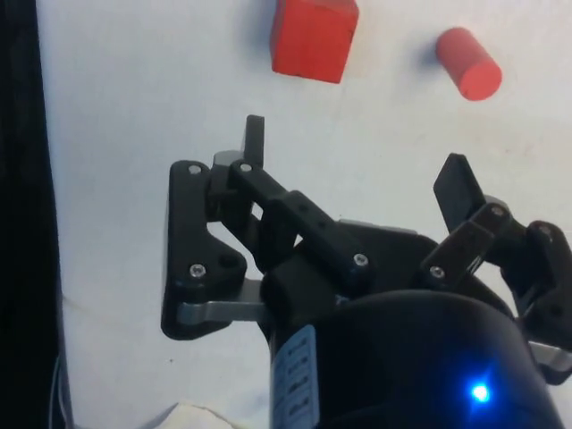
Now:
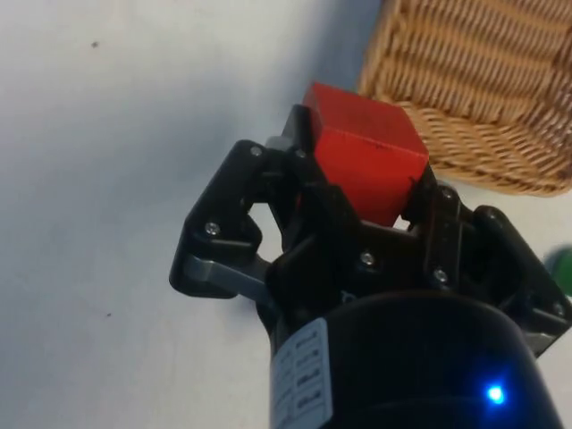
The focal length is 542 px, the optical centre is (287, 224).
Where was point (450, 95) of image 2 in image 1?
out of view
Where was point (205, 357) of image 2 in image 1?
[369, 109]
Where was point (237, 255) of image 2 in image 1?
moved
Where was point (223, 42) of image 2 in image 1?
out of view
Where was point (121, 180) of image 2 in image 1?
out of view
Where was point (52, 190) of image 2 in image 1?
out of view
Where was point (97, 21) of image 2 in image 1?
out of view
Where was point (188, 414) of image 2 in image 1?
[339, 166]
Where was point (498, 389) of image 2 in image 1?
on the gripper
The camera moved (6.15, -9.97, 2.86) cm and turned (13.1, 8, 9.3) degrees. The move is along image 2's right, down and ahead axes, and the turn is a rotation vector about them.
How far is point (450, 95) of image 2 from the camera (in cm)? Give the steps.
Same point in image 1: out of view, so can't triangulate
Estimated depth ≈ 36.6 cm
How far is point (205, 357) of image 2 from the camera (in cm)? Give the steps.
Same point in image 1: (369, 109)
Lens distortion: small
Corrected for the turn = (369, 109) rotated by (-13.1, -8, -9.3) degrees = (283, 230)
Disparity in y = 230 - 357 = -127 px
Pixels from centre = 230 - 224 = 6 px
Depth = (focal length × move down - pixels from centre × move ahead) / disparity = (542 × (-9.97) - 6 × 2.86) / (-127) = (-5403.74 - 17.16) / (-127) = -5420.9 / (-127) = 42.7 cm
